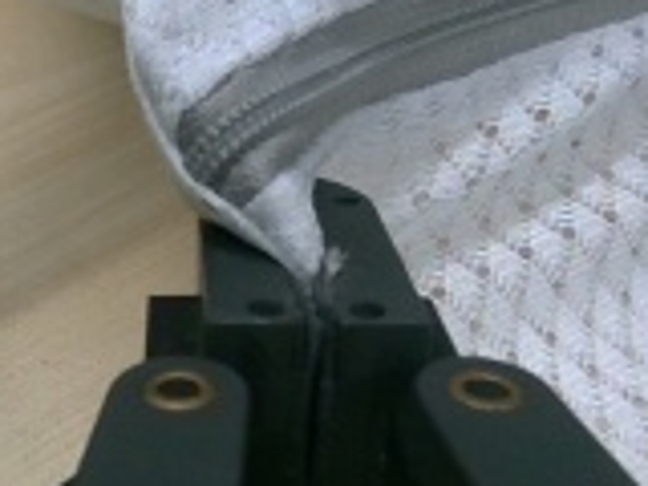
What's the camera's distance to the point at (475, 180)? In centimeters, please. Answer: 15 centimeters
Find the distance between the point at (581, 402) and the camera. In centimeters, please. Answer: 15 centimeters
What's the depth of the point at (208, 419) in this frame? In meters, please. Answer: 0.07 meters
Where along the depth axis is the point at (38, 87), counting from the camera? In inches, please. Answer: 7 inches
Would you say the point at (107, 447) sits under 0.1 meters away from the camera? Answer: yep
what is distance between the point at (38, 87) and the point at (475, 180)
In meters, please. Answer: 0.10 meters
